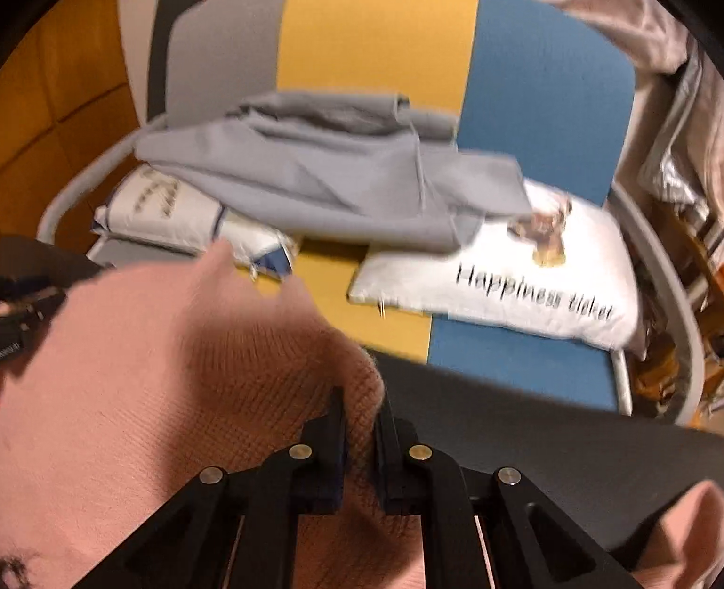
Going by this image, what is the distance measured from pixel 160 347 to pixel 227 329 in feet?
0.14

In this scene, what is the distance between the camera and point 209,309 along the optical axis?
14.6 centimetres

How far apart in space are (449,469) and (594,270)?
1.469 ft

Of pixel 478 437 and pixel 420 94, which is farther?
pixel 420 94

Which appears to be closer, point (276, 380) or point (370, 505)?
point (370, 505)

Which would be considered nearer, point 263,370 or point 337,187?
point 263,370

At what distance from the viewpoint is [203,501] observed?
0.148 ft

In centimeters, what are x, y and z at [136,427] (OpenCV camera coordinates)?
(-11.3, 6.3, 10.0)

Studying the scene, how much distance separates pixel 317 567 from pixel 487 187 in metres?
0.43

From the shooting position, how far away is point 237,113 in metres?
0.48

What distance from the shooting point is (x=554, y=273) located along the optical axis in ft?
1.13

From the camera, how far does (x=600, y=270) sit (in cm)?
34.3

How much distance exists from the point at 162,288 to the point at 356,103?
394 millimetres

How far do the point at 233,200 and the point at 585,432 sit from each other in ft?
1.56

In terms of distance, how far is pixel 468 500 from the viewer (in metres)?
0.05

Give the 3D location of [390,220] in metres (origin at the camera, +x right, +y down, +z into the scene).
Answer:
(0.033, -0.087, 0.334)

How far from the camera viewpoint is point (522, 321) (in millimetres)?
366

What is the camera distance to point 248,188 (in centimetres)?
38.6

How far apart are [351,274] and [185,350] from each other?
320 mm

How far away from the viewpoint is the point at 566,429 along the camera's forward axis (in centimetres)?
13.3

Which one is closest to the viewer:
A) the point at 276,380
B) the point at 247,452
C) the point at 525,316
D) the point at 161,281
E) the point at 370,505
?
the point at 370,505

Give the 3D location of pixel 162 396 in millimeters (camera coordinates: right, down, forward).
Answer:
(-99, 49, 112)

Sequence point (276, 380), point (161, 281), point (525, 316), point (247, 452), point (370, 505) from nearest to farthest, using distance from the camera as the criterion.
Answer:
point (370, 505)
point (247, 452)
point (276, 380)
point (161, 281)
point (525, 316)
